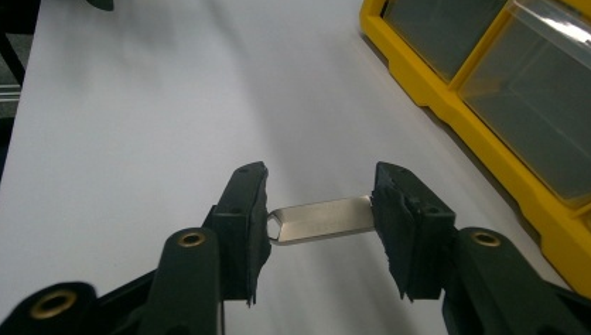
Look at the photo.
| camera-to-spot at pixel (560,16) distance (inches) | 7 |
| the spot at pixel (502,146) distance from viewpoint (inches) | 8 |
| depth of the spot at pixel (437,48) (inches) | 10 |
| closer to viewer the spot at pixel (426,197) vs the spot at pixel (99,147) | spot at pixel (426,197) |
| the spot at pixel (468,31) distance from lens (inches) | 9 |
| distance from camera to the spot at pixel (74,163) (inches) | 7 |
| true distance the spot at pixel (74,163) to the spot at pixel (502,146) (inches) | 11 |
